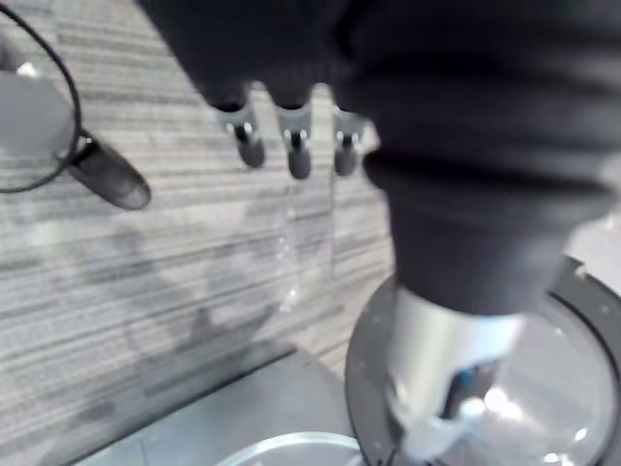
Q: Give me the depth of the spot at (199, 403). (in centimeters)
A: roughly 60.5 centimeters
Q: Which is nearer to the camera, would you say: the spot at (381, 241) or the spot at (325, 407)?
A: the spot at (325, 407)
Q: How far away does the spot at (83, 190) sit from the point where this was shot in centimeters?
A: roughly 45.2 centimeters
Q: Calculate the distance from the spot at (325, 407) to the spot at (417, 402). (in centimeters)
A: roughly 58.0 centimeters
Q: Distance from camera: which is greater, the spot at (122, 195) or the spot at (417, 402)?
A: the spot at (122, 195)
